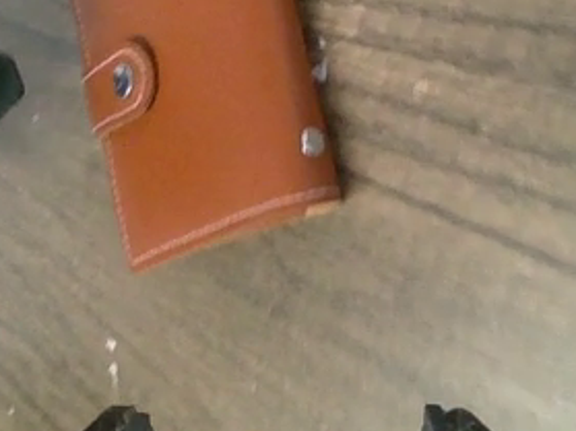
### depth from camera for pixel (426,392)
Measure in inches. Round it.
7 in or so.

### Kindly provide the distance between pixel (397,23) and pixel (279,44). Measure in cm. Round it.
The distance is about 3 cm.

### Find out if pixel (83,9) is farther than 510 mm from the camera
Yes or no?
No.

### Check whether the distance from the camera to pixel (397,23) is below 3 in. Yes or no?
No.

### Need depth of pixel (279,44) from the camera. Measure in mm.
Somewhere near 198 mm.

